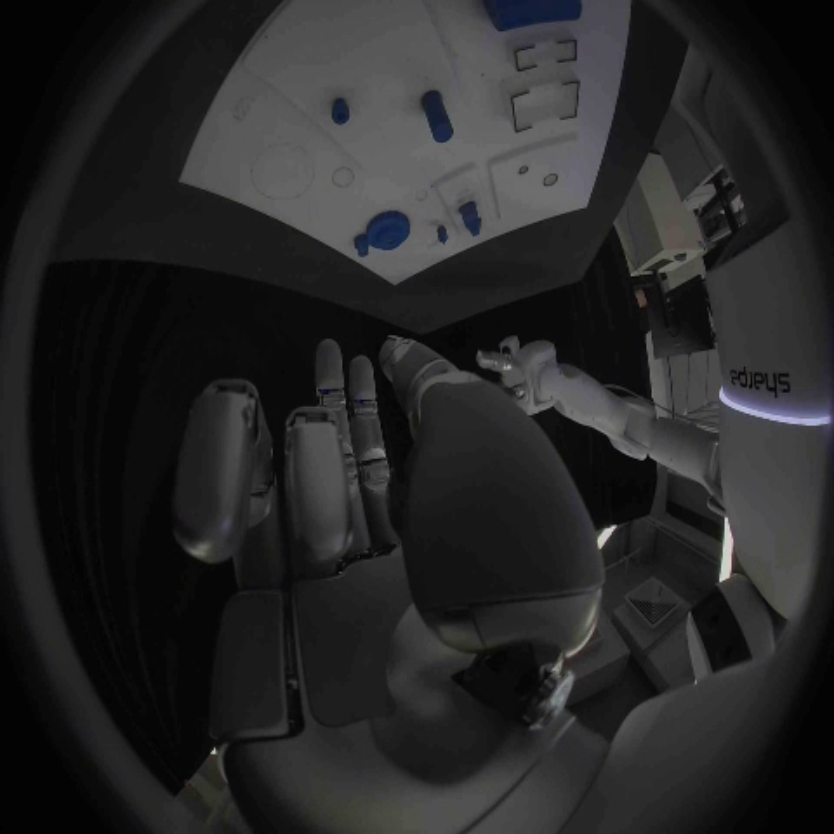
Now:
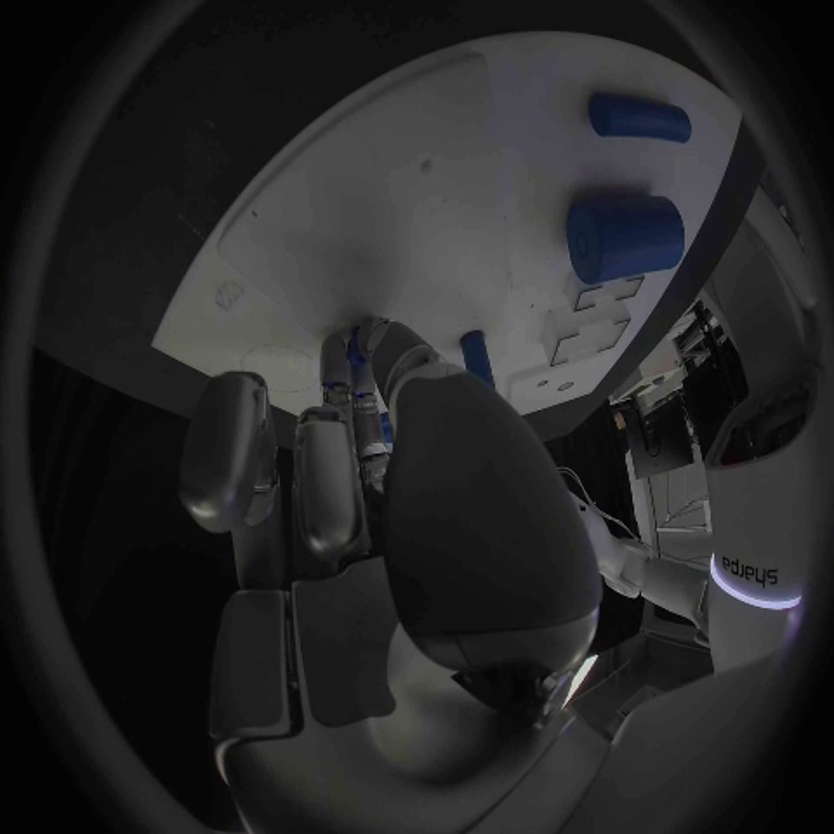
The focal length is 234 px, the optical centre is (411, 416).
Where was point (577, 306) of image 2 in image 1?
[519, 66]
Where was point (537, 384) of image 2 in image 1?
[518, 171]
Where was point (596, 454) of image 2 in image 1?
[614, 320]
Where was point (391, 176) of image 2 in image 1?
out of view
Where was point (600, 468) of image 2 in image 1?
[617, 335]
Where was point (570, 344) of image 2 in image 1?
[527, 106]
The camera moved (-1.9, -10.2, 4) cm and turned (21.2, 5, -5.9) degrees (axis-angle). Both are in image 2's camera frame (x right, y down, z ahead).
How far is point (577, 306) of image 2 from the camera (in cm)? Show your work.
Same point in image 1: (519, 66)
Lens distortion: too large to triangulate
Estimated depth: about 12.7 cm
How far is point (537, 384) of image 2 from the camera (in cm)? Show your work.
Same point in image 1: (518, 171)
Lens distortion: too large to triangulate
Estimated depth: about 24.8 cm
